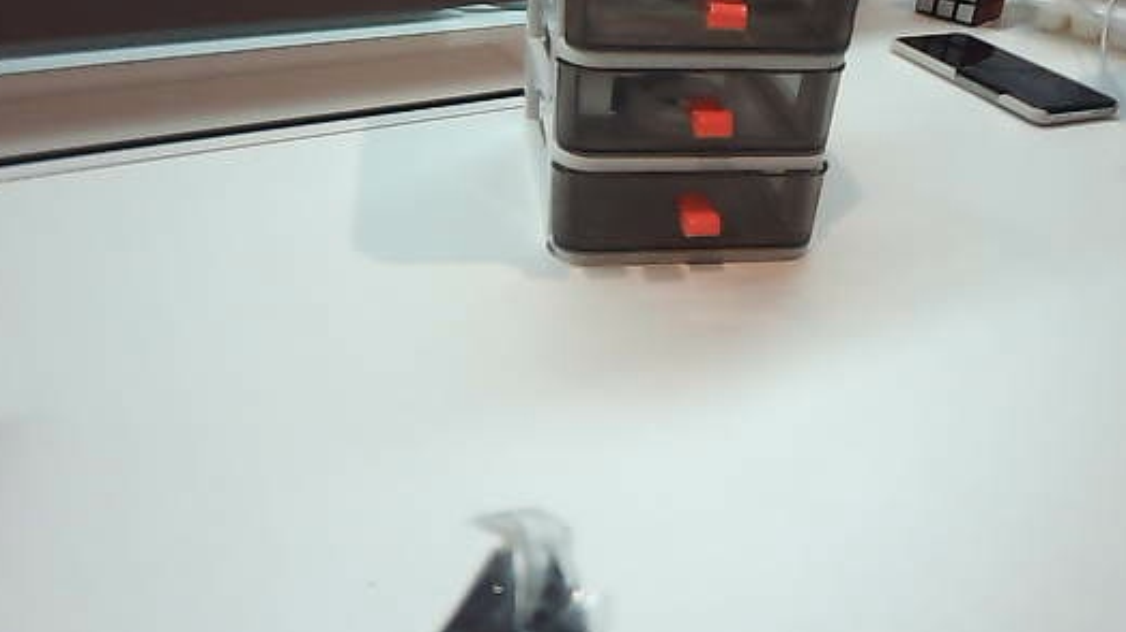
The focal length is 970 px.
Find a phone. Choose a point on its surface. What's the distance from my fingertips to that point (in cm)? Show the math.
Where the fingertips would meet: pixel (526, 593), depth ≈ 9.5 cm
Phone: pixel (1002, 74), depth ≈ 74.1 cm
Ahead = object depth - fingertip depth = 74.1 - 9.5 = 64.6 cm
Right of the fingertips ≈ 29.7 cm
Down from the fingertips ≈ -13.5 cm
Total distance = sqrt(ahead^2 + right^2 + down^2) = sqrt(64.6^2 + 29.7^2 + (-13.5)^2) = 72.4 cm
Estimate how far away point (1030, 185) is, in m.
0.588
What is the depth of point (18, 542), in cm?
29.8
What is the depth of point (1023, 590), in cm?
31.2
